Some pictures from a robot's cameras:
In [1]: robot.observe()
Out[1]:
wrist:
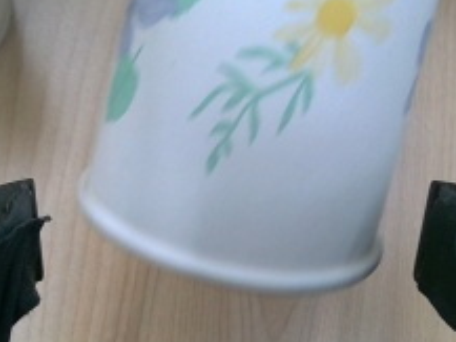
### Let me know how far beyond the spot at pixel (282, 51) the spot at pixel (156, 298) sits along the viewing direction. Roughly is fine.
102 millimetres

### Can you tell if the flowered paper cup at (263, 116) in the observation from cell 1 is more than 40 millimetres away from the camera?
yes

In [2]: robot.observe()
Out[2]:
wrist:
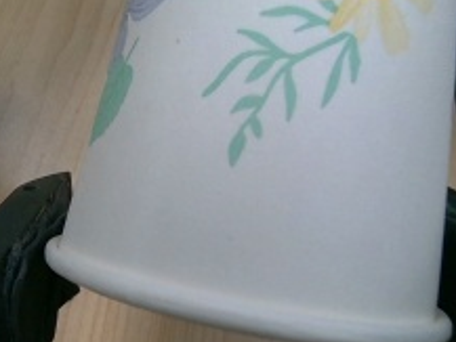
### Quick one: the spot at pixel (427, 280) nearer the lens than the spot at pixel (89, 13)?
yes

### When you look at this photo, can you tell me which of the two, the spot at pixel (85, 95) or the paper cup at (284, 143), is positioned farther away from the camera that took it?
the spot at pixel (85, 95)

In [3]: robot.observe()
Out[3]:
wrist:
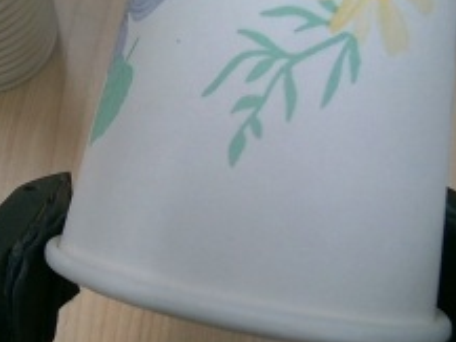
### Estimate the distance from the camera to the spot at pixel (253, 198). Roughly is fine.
61 millimetres

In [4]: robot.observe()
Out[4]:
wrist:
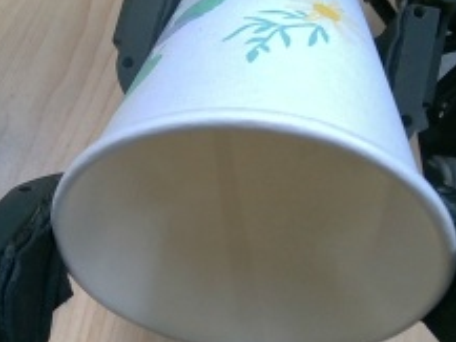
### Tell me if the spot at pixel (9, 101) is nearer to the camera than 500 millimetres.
yes

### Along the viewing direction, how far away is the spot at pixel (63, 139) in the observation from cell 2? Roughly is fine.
211 millimetres

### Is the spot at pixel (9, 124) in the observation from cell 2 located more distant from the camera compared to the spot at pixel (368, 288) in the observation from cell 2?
yes

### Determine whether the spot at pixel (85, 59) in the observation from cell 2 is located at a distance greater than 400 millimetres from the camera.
no

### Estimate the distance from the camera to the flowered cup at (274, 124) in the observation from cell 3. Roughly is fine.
62 millimetres

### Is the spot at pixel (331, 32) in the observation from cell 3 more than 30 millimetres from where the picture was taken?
yes

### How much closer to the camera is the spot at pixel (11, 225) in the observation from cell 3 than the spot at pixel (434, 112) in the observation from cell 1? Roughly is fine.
155 millimetres

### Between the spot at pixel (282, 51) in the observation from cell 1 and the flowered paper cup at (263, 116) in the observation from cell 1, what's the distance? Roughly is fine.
10 millimetres

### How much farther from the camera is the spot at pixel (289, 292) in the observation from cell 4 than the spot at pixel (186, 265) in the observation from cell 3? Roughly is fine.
27 millimetres

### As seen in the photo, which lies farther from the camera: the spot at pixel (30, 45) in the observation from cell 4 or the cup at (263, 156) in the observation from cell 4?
the spot at pixel (30, 45) in the observation from cell 4

